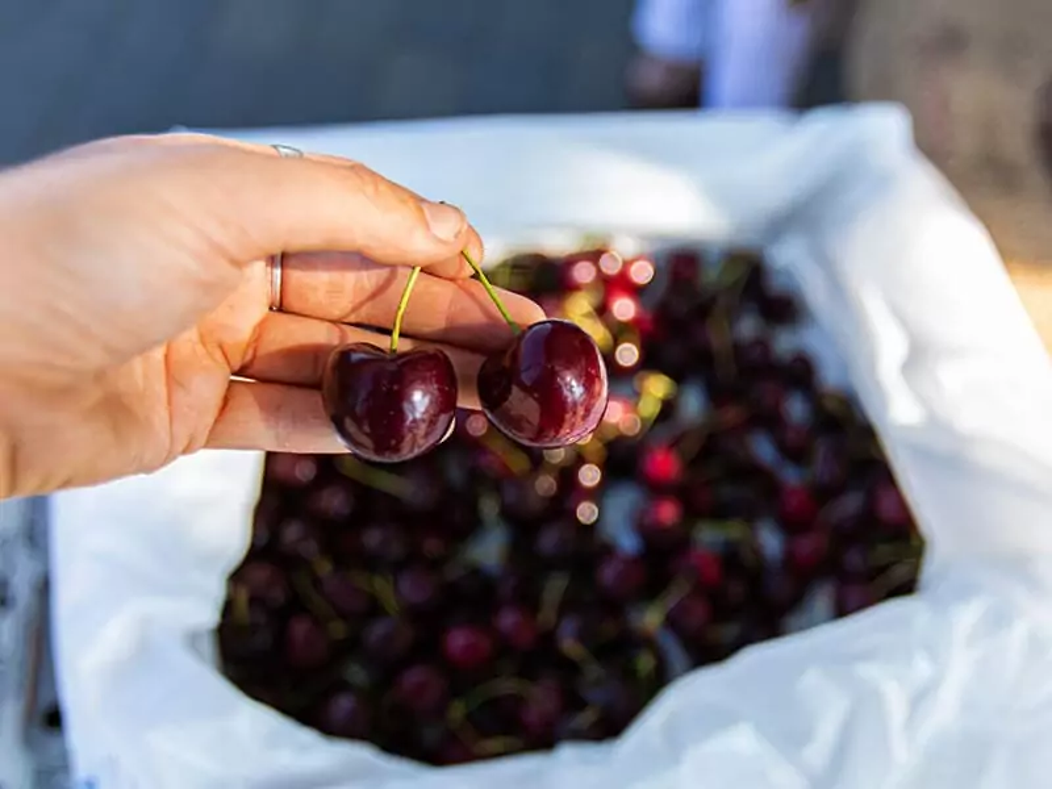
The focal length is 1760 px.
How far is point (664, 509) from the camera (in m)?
0.472
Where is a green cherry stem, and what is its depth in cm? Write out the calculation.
Location: (401, 308)
Opposite edges: (391, 351), (414, 266)
Apparent span = sqrt((414 - 391)**2 + (351 - 266)**2) = 88 px
Physical span ~ 1.8 cm
Depth = focal length * physical span / apparent span = 1760 * 1.8 / 88 = 36.0 cm
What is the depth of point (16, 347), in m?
0.322
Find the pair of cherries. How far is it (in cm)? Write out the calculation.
Location: (425, 388)
Opposite edges: (325, 401), (606, 378)
Apparent span = sqrt((606 - 325)**2 + (401 - 378)**2) = 282 px
Physical span ~ 5.6 cm
Depth = focal length * physical span / apparent span = 1760 * 5.6 / 282 = 35.0 cm
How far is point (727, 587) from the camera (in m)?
0.460
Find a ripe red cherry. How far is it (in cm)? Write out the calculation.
Location: (389, 400)
Opposite edges: (322, 388), (454, 412)
Apparent span = sqrt((454 - 322)**2 + (412 - 388)**2) = 134 px
Physical span ~ 2.6 cm
Depth = focal length * physical span / apparent span = 1760 * 2.6 / 134 = 34.1 cm
